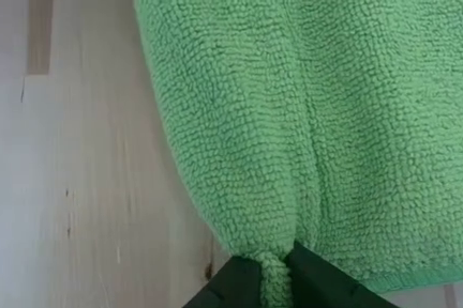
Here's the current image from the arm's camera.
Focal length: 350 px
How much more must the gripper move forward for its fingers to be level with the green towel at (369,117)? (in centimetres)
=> 1.3 cm
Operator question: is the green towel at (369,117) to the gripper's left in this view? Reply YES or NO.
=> NO
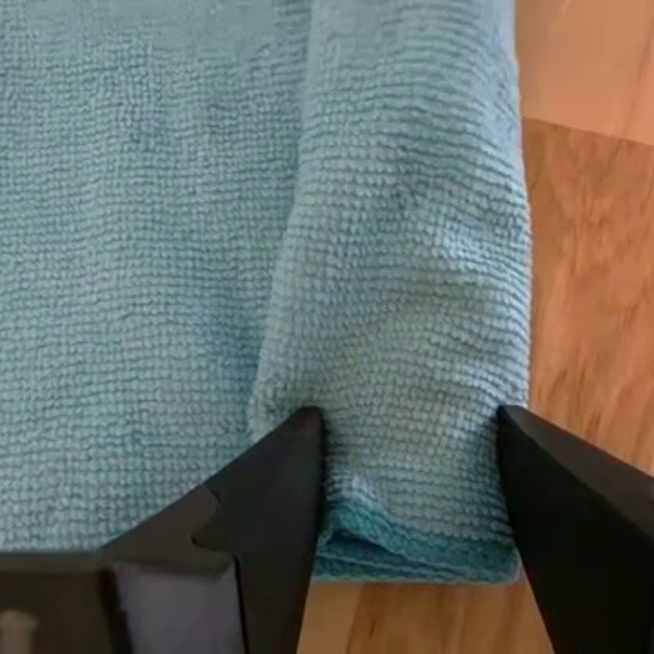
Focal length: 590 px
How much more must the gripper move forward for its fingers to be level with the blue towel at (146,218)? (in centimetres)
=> 2.4 cm
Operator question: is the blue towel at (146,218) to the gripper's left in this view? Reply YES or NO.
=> YES
